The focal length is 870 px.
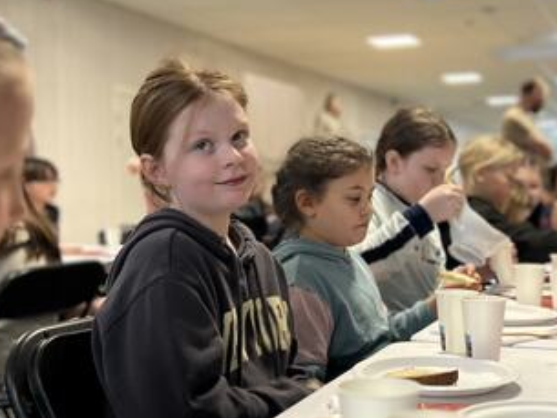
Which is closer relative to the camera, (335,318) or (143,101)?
(143,101)

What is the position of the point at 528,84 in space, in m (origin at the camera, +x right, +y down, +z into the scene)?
(1.57, -0.78, 5.34)

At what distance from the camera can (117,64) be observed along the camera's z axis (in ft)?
24.5

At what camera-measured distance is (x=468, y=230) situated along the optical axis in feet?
9.22

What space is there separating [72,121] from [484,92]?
24.8 feet

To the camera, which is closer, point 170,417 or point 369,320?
point 170,417

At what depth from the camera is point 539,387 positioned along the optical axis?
1250mm

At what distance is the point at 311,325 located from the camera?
1772 mm

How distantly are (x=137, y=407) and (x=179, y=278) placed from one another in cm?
19

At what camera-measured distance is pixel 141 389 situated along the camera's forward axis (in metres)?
1.24

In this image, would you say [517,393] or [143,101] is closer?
[517,393]

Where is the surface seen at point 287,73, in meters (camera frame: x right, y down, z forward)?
(0.12, -1.65, 10.60)

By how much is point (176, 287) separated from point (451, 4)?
6330 mm

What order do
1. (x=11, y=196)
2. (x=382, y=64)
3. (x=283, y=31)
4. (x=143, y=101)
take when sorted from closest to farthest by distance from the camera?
(x=11, y=196), (x=143, y=101), (x=283, y=31), (x=382, y=64)

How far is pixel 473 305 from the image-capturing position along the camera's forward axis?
1385 mm

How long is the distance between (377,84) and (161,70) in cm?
1115

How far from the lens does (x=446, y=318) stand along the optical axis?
146 centimetres

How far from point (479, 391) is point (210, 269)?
0.47 meters

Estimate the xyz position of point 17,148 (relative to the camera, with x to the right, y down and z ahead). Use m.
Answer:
(-0.24, -0.06, 0.82)

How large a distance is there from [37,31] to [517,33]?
453 centimetres

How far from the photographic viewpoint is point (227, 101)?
1.54 metres

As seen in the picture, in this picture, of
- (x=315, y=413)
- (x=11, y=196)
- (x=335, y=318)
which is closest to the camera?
(x=11, y=196)

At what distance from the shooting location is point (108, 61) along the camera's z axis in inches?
289
